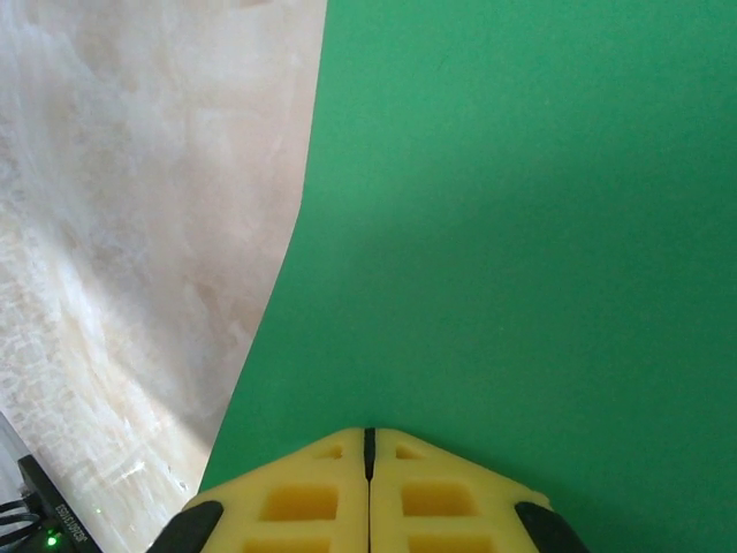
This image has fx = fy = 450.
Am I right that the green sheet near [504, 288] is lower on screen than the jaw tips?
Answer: No.
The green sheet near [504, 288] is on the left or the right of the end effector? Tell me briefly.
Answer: Easy: right.
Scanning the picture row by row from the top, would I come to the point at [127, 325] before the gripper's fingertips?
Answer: Yes.
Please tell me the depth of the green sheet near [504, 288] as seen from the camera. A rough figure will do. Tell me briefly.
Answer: 7 cm.
